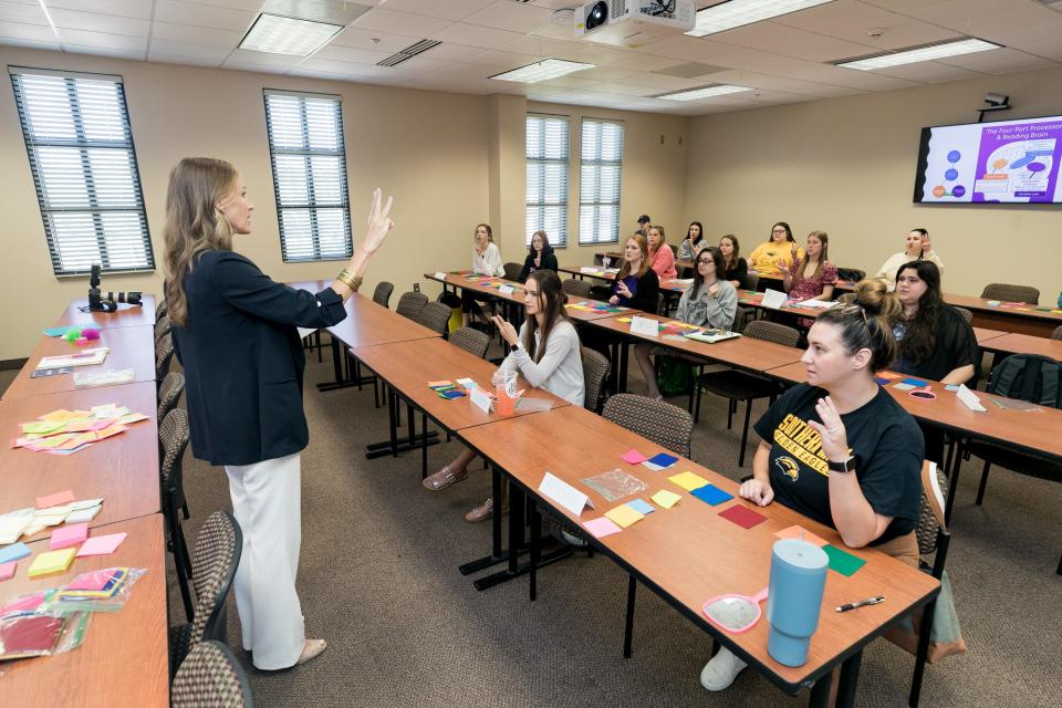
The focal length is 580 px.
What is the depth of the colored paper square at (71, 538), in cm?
166.1
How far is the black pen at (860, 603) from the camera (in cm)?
137.2
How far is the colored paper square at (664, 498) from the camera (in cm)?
188.7
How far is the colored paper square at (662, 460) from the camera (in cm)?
217.0
